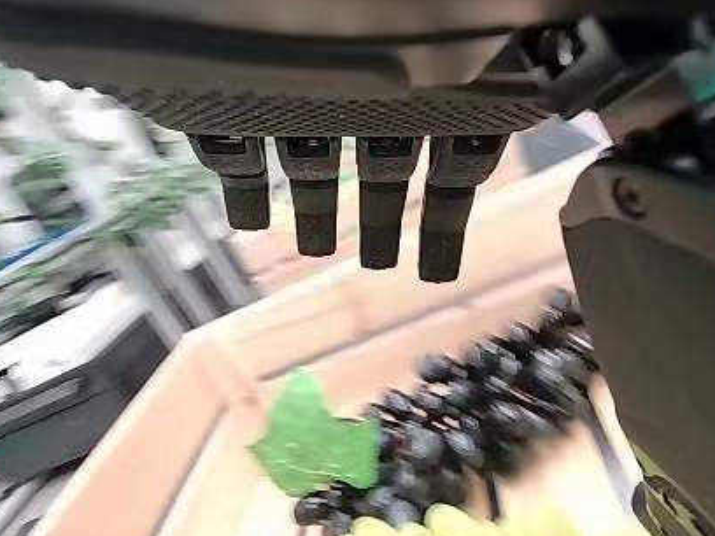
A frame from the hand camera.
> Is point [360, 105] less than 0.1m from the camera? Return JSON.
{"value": true}
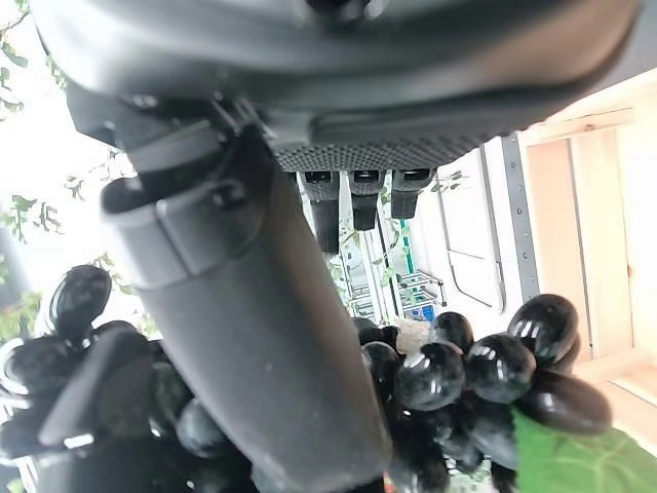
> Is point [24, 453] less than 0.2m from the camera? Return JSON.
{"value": true}
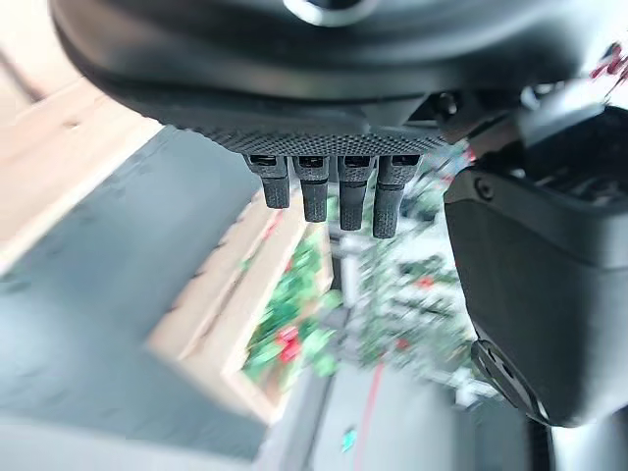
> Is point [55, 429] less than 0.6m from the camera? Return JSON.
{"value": true}
